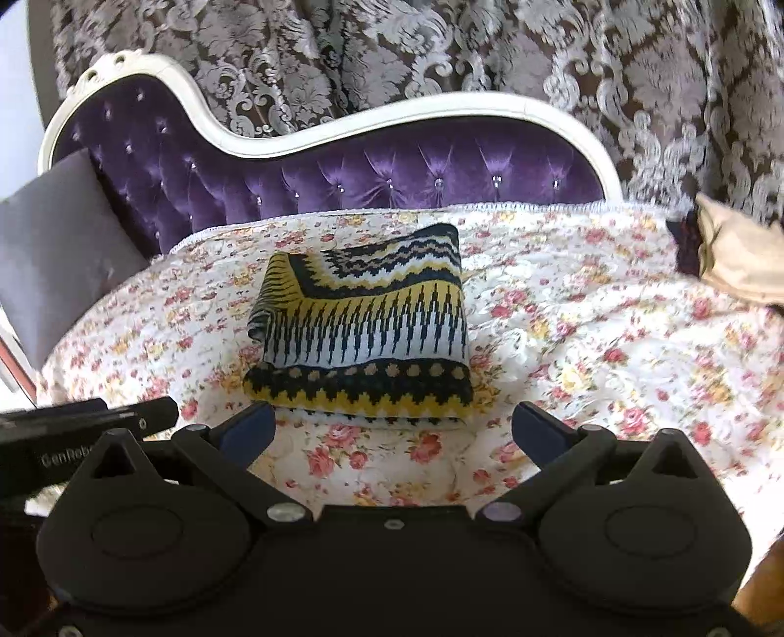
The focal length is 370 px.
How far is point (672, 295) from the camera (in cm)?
36.8
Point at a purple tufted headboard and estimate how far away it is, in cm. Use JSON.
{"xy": [170, 182], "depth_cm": 68.3}
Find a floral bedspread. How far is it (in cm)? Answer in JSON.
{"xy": [583, 321], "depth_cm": 35.3}
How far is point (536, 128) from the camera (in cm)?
52.3
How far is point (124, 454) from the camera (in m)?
0.068
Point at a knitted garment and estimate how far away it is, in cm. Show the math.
Position in the image: (360, 330)
Opposite edges: (254, 339), (465, 319)
Span in pixels = √((465 − 254)² + (339 − 319)²) = 212 px
Real span ≈ 19.6 cm
Depth = focal length × real span / span in pixels = 370 × 19.6 / 212 = 34.2 cm
